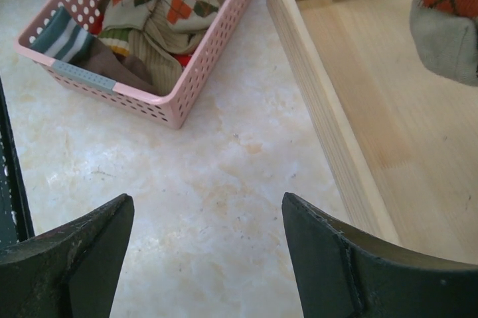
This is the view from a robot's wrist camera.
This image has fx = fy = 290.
Left or right: which way must the jaws travel to line up with the pink perforated plastic basket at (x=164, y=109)?
1) right
2) left

2)

teleop check: sideways distance from claw to the wooden stand base tray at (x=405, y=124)?
1) left: 9 inches
2) right: 9 inches

2)

if the hand moves 10 inches straight ahead, does it still fall short of the pink perforated plastic basket
1) No
2) Yes

1)

Is the wooden stand base tray beyond where the jaws end up after a 14 inches advance along their pointing direction?
1) No
2) Yes

1)

